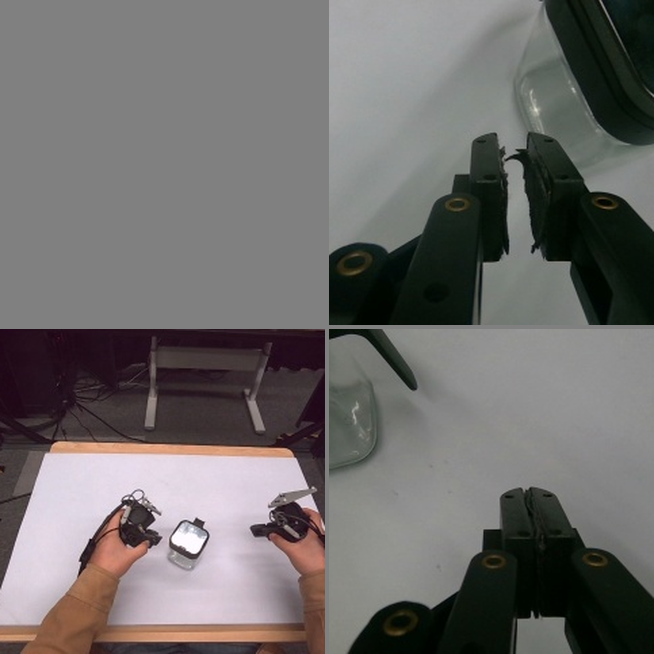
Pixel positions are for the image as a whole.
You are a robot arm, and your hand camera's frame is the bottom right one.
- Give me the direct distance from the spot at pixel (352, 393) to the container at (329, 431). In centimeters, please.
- 3.4 cm
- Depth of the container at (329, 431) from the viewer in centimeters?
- 20.2 cm
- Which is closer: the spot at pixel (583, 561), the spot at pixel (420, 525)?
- the spot at pixel (583, 561)
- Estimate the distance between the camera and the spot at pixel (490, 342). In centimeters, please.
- 22.0 cm
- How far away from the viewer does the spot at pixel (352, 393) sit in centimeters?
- 21.5 cm
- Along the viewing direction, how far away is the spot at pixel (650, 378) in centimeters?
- 19.9 cm
